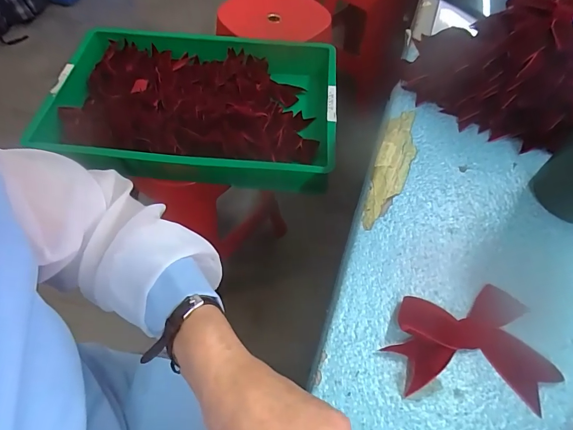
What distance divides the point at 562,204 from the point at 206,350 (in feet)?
1.319

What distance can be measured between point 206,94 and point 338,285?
550mm

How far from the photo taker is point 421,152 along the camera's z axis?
0.452 metres

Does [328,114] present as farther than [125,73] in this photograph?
No

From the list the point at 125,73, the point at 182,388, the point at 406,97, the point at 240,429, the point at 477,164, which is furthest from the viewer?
the point at 125,73

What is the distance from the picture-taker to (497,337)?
33.0 cm

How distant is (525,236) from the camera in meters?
0.397

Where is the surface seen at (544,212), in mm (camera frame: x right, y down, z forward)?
(285, -3, 415)

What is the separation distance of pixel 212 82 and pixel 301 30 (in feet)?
1.578

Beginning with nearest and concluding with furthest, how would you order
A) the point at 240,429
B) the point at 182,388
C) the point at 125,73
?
the point at 240,429 → the point at 182,388 → the point at 125,73

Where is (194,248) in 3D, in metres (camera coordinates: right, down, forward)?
(-0.074, 0.027, 0.301)

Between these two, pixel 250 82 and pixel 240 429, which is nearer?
pixel 240 429

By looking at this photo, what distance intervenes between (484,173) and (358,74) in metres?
1.089

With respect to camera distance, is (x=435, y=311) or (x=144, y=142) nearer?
(x=435, y=311)

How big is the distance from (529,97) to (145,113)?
24.71 inches

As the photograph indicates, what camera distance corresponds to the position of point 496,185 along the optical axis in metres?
0.433

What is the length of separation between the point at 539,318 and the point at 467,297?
6.5cm

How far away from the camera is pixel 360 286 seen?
35.5 cm

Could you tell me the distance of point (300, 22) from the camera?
3.584 feet

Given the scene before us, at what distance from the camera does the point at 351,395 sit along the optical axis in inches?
11.97

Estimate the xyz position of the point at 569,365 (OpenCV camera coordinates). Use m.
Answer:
(0.245, 0.130, 0.328)

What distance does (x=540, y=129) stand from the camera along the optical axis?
0.440m

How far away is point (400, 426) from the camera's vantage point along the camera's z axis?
0.294 metres
